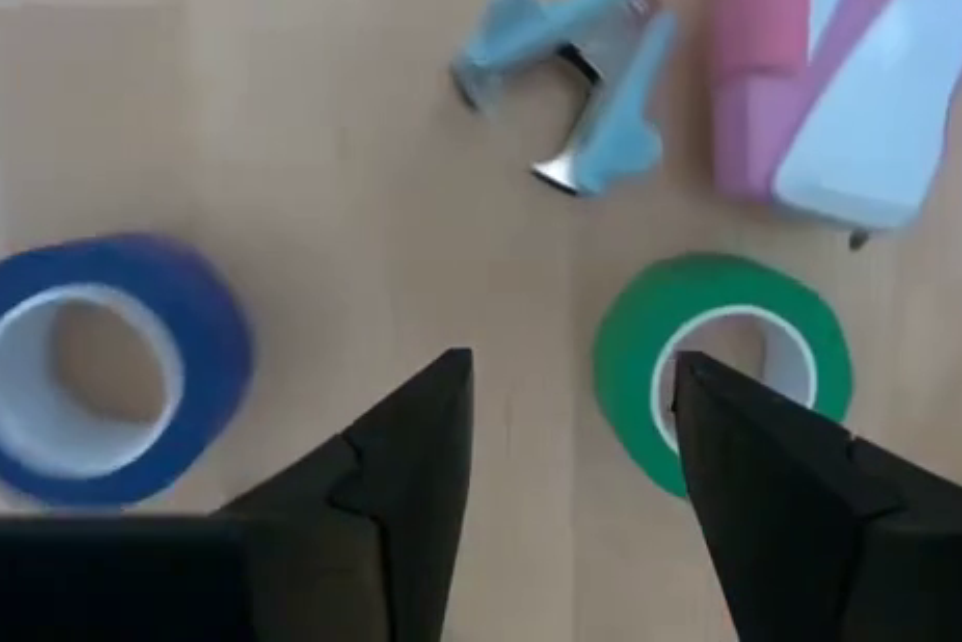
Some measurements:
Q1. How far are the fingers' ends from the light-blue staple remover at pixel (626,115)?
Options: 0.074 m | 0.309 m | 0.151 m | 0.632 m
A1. 0.074 m

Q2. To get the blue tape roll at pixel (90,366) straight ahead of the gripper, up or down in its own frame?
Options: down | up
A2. down

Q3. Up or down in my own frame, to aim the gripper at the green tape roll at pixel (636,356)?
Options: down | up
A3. down

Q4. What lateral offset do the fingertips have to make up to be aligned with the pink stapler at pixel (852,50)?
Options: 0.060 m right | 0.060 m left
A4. 0.060 m right

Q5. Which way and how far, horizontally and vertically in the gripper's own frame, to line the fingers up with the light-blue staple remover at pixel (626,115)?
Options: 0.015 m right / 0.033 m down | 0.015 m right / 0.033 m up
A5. 0.015 m right / 0.033 m up

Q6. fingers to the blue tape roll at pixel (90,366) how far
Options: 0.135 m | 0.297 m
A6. 0.135 m

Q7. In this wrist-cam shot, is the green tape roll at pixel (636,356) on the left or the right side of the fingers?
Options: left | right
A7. right

